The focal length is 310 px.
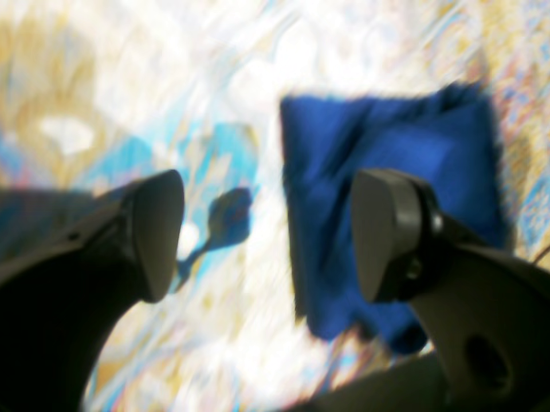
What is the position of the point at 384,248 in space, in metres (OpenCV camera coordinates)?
(0.029, 0.011, 0.082)

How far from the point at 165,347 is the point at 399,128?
217 millimetres

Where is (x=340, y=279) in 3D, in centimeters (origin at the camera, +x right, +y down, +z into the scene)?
(4.4, 5.0, 20.8)

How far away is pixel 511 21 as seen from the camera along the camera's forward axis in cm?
34.4

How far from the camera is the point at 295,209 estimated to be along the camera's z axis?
21.6 cm

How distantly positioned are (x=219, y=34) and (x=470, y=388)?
7.60 inches

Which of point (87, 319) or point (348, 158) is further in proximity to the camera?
point (348, 158)

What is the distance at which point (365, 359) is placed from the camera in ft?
0.915

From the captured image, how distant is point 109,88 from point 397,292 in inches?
6.24

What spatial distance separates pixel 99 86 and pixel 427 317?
0.170 m

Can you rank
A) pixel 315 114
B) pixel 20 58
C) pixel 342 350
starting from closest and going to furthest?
pixel 20 58 → pixel 315 114 → pixel 342 350

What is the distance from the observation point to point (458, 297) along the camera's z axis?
71 millimetres

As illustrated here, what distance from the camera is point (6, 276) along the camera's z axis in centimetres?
5.7

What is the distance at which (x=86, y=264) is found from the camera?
71 millimetres

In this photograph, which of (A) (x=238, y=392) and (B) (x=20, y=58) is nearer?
(B) (x=20, y=58)

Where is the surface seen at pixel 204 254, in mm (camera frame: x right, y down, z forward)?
(-44, 30, 192)

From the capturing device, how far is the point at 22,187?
0.470 feet

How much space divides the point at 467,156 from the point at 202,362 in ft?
0.821

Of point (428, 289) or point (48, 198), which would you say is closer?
point (428, 289)

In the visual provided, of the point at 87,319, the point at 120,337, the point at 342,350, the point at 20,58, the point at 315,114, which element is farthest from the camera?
the point at 342,350

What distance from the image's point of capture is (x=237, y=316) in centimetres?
20.9

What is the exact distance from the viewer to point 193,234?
0.614ft

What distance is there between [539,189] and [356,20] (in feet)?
1.308
